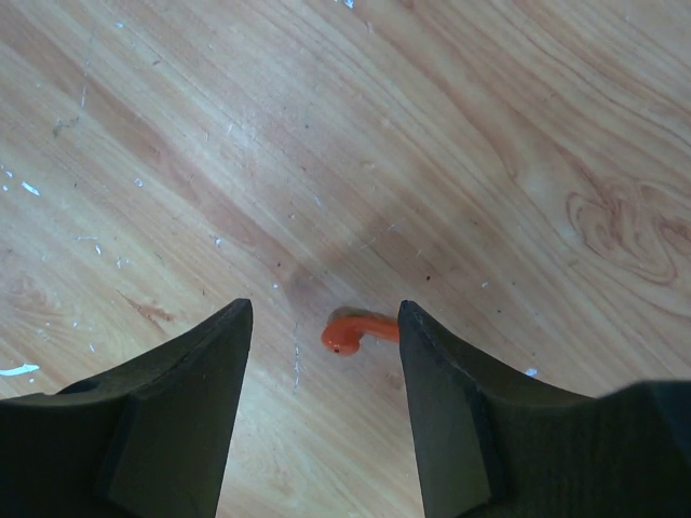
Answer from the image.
How far away from the viewer does the point at (63, 275) sit?
a. 4.3 centimeters
b. 19.4 centimeters
c. 41.2 centimeters
d. 9.1 centimeters
b.
Work out whether the point at (78, 435) or the point at (149, 165) is the more distant one.
a. the point at (78, 435)
b. the point at (149, 165)
b.
What's the depth to the point at (48, 323)?
a. 20.6 centimeters
b. 11.0 centimeters
a.
Which is further off, the point at (267, 275) or the point at (348, 499)?
a. the point at (348, 499)
b. the point at (267, 275)
a.
